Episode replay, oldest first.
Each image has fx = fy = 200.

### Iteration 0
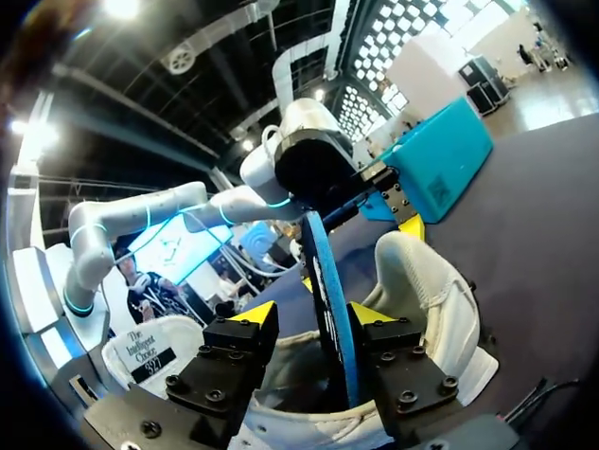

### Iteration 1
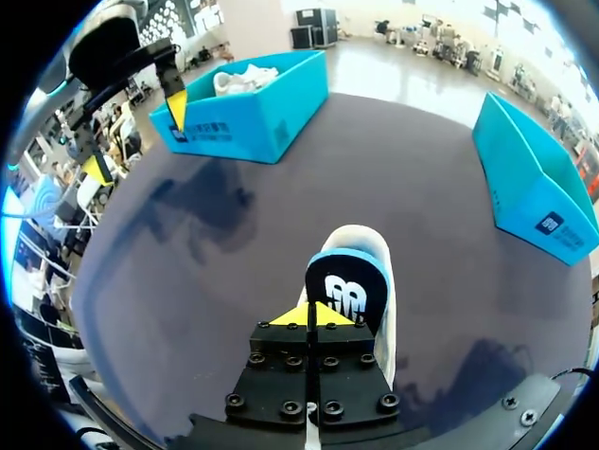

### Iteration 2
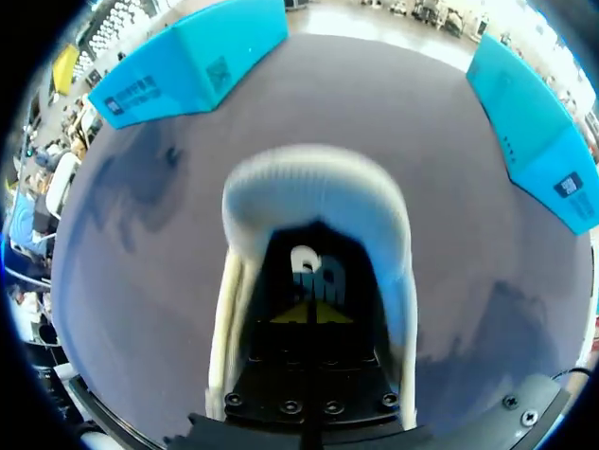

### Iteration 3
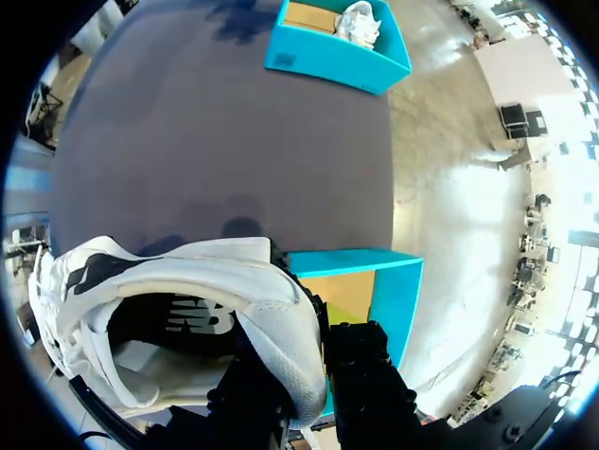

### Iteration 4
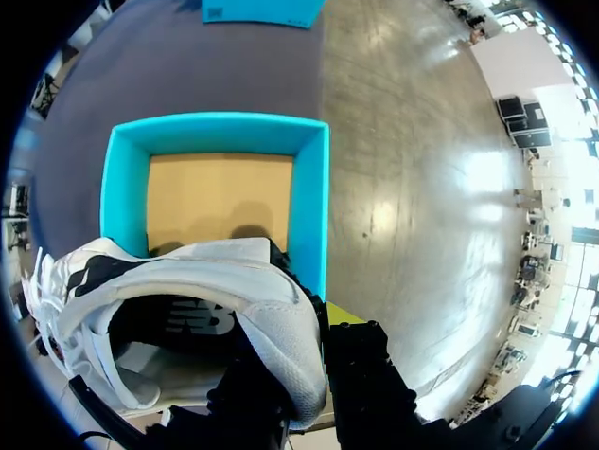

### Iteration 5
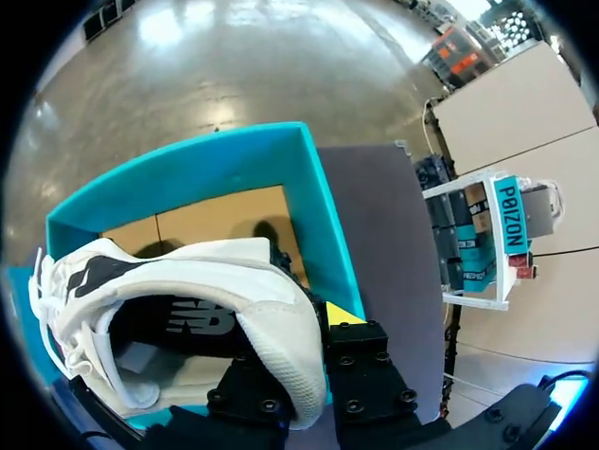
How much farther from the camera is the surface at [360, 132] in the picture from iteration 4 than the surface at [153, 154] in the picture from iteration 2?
1.05 m
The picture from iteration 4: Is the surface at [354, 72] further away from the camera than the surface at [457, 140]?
no
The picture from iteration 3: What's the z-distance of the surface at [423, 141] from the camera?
around 1.48 m
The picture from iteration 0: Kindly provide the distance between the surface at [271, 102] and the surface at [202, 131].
around 2.56 m
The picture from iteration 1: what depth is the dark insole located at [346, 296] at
around 0.12 m
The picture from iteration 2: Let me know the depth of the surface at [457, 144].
around 0.17 m
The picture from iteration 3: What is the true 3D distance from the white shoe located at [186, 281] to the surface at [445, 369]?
around 4.27 m
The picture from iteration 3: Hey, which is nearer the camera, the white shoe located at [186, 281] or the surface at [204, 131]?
the white shoe located at [186, 281]
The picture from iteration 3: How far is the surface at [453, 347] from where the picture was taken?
around 2.09 m
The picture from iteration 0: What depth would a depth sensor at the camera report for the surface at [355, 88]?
around 6.03 m
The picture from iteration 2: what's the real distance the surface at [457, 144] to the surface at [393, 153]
around 0.10 m
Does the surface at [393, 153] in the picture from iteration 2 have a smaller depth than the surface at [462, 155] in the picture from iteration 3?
yes
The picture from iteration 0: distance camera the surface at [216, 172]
around 6.83 m
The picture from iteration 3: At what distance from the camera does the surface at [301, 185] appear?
around 0.39 m
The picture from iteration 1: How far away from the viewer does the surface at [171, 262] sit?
around 0.28 m
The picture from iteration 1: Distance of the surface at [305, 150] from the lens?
around 0.35 m
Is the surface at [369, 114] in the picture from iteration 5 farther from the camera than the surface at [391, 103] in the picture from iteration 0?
no
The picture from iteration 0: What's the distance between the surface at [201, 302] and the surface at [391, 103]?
around 7.52 m
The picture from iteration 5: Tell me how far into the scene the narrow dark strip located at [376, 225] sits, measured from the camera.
around 0.36 m
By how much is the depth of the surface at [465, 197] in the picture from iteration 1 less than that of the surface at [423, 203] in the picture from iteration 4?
1.22 m
